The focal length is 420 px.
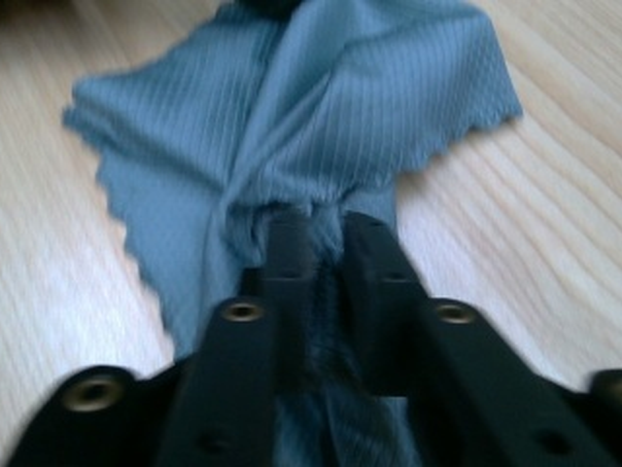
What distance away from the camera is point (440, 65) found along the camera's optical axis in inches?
4.79

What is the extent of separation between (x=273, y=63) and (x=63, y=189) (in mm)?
81

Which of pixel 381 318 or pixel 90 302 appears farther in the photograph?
pixel 90 302

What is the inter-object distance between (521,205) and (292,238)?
0.297 feet

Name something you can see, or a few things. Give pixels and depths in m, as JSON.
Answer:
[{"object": "cloth", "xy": [286, 125], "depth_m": 0.123}]

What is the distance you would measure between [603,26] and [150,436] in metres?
0.214

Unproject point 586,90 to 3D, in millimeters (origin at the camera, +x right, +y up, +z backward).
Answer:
(102, 53, -162)

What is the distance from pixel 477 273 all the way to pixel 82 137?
0.138 m

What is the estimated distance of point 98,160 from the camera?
13.7cm

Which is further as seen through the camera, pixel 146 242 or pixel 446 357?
pixel 146 242

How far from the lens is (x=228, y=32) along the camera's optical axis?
0.155 metres

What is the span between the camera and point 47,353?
11.6 centimetres

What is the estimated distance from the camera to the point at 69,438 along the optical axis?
0.051 meters

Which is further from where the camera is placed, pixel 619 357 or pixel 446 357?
pixel 619 357

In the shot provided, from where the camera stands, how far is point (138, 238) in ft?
0.400

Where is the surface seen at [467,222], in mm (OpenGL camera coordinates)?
(50, 3, -140)

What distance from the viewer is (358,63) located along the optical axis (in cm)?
12.3

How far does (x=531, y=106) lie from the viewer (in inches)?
6.25
